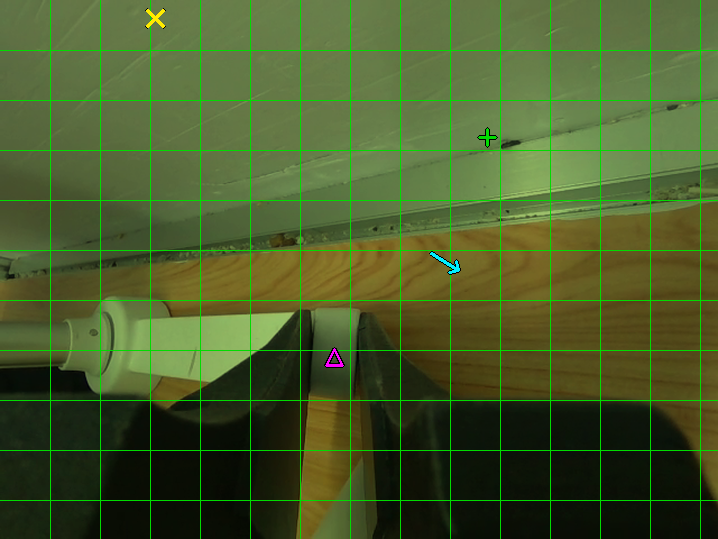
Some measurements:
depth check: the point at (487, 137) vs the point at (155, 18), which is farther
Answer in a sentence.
Checking the point at (487, 137) against the point at (155, 18), the farther from the camera turns out to be the point at (487, 137).
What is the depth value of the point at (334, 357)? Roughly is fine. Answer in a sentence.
As far as I can tell, the point at (334, 357) is 0.14 m from the camera.
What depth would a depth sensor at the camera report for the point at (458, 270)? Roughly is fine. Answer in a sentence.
As far as I can tell, the point at (458, 270) is 0.14 m from the camera.
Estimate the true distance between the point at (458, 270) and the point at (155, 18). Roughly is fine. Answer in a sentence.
The Euclidean distance from the point at (458, 270) to the point at (155, 18) measures 0.12 m.
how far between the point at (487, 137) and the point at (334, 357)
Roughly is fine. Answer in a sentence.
In the real scene, the point at (487, 137) and the point at (334, 357) are separated by 0.10 m, point to point.
